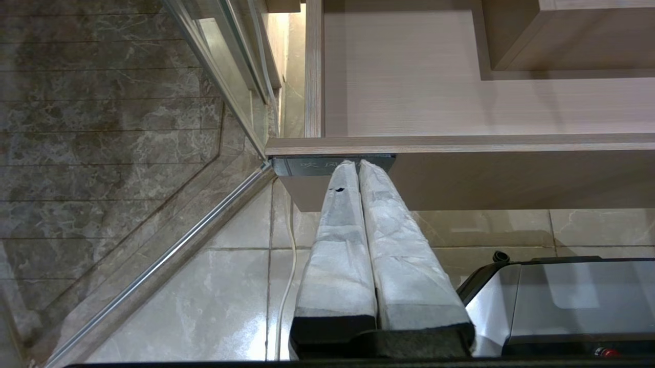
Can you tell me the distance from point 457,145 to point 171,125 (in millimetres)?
651

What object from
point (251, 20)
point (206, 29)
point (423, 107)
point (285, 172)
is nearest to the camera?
point (285, 172)

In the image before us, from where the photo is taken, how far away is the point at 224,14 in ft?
1.534

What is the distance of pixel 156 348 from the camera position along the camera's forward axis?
0.623 metres

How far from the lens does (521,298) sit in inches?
16.49

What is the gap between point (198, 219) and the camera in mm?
649

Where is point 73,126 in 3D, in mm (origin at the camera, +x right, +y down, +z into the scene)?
(-542, -137, 721)

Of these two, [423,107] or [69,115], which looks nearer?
[423,107]

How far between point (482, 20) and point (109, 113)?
2.462 feet

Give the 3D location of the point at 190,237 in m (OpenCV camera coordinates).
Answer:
(-0.253, 0.091, 0.632)

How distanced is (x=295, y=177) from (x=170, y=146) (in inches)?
20.66

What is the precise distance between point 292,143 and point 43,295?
685mm

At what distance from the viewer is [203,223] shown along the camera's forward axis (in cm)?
64.0

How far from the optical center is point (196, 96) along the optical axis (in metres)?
0.744

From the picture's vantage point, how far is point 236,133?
722 millimetres

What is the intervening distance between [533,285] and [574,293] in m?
0.051

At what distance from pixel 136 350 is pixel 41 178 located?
1.331ft

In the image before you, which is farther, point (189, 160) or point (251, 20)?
point (189, 160)

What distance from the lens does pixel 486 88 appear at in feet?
1.553

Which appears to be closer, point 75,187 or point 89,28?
point 75,187

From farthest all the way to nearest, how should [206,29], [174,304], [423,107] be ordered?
[174,304] → [423,107] → [206,29]

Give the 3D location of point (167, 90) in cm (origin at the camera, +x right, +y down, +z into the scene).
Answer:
(-35.1, -22.2, 74.6)

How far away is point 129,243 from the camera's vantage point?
2.139 feet
